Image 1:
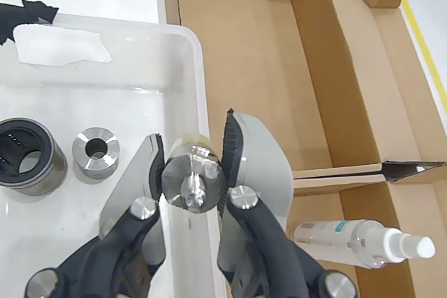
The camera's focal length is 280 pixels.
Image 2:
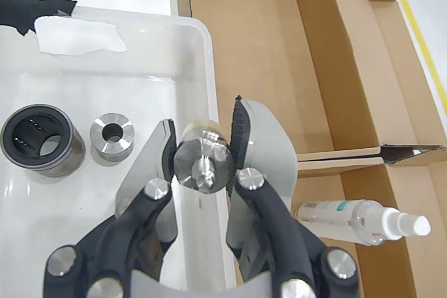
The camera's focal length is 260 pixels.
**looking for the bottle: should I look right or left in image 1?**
right

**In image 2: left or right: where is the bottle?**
right

